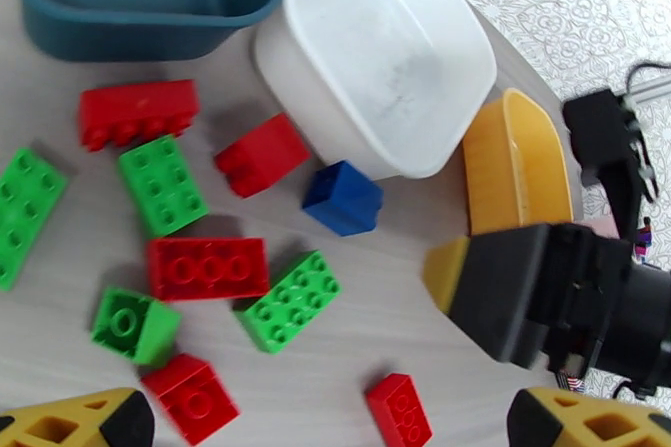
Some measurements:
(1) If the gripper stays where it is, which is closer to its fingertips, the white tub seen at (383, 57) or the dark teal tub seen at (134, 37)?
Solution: dark teal tub
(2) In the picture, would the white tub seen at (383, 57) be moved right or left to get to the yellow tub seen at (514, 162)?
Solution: right
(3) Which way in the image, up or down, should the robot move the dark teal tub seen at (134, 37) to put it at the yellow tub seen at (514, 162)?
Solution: down
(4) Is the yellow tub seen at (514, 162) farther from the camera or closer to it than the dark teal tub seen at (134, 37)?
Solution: farther
